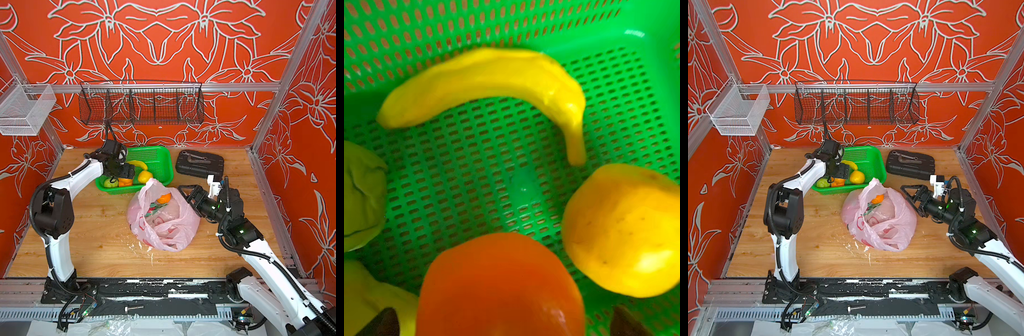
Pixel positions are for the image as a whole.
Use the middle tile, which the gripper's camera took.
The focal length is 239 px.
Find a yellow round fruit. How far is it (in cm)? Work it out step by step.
Location: (633, 229)
Opposite edges: (594, 282), (670, 179)
Span in pixels = sqrt((670 - 594)^2 + (282 - 179)^2) = 128 px
True span ≈ 7.2 cm
Distance = focal length * true span / span in pixels = 239 * 7.2 / 128 = 13.4 cm
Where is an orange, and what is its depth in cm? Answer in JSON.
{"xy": [498, 318], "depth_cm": 8.3}
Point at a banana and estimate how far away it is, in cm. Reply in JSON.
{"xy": [487, 78], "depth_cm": 17.0}
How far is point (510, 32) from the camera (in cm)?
18.0
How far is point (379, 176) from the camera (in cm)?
15.0
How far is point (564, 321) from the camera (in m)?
0.088
